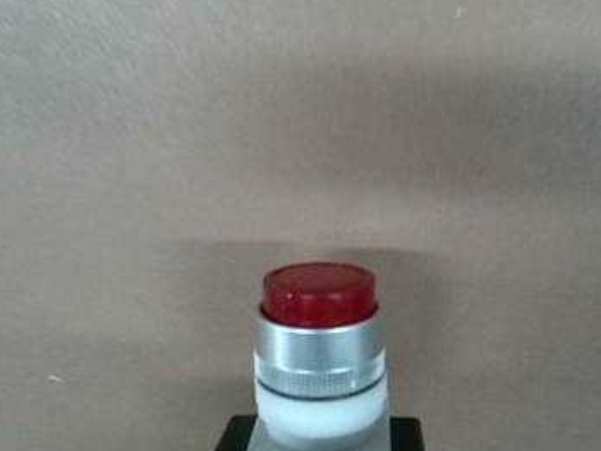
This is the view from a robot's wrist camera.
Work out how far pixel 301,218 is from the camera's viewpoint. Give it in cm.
around 16.9 centimeters

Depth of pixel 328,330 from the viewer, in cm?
around 13.1 centimeters

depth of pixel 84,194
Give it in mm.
around 171 millimeters

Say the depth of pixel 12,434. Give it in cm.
around 18.8 centimeters

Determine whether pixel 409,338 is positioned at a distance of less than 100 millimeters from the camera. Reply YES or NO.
NO

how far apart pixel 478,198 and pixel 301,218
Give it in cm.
around 4.5 centimeters

